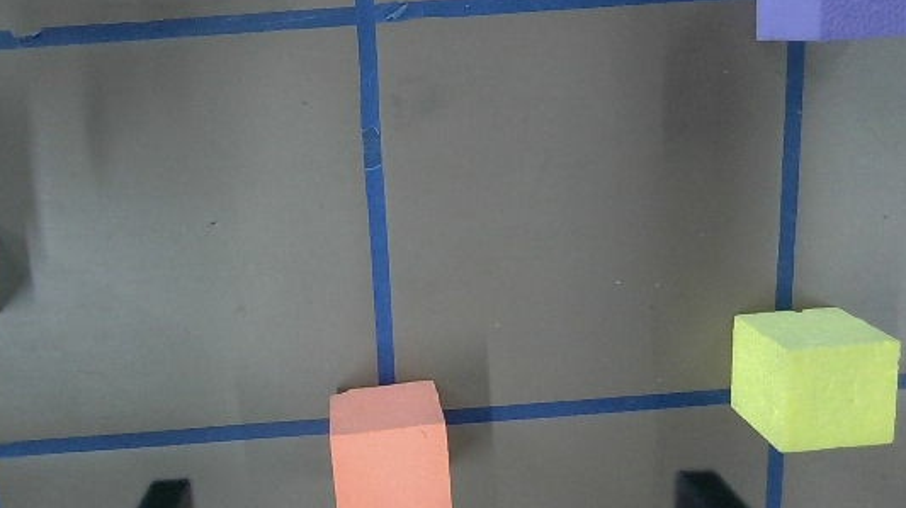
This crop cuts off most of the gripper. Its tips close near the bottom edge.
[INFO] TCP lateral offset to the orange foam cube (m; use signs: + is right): -0.004
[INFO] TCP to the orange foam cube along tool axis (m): 0.241
